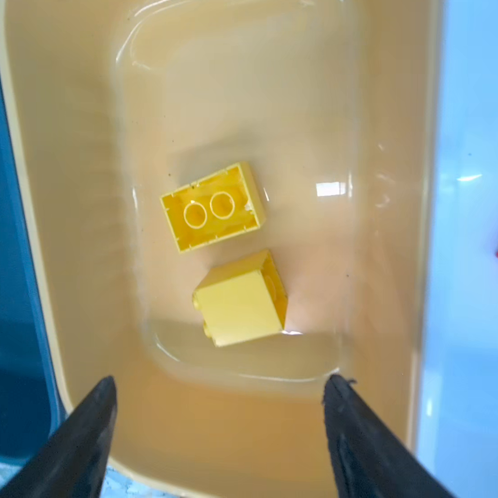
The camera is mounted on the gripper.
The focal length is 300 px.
Q: What's the approach-axis offset to the square yellow brick located at <241, 297> from the fingertips (millimeters)? Number only.
A: 56
Q: To line the hand up with the yellow tub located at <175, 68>, how far left or right, and how far up or down (millimeters)?
A: left by 21 and up by 83
Q: Is the square yellow brick located at <241, 297> to the gripper's left or to its right?
A: right
Q: I need the approach-axis distance from the fingertips to the yellow tub. (Unit: millimeters) Number only.
A: 127
